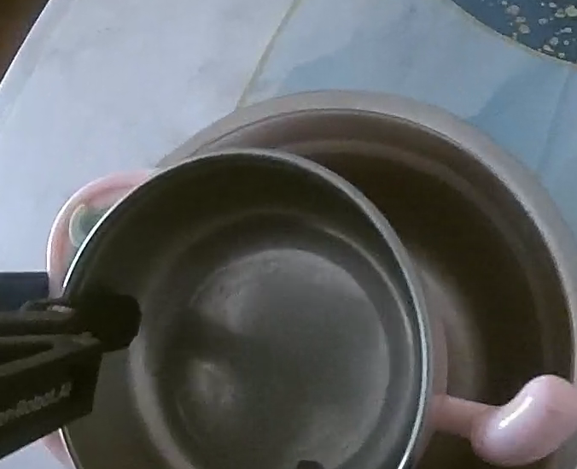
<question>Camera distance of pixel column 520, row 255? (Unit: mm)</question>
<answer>179 mm</answer>
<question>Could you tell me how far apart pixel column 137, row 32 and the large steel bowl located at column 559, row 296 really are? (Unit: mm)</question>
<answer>280 mm</answer>
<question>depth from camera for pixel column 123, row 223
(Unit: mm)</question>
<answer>182 mm</answer>
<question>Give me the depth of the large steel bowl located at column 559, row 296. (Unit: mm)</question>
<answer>177 mm</answer>
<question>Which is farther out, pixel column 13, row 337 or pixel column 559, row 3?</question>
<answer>pixel column 559, row 3</answer>
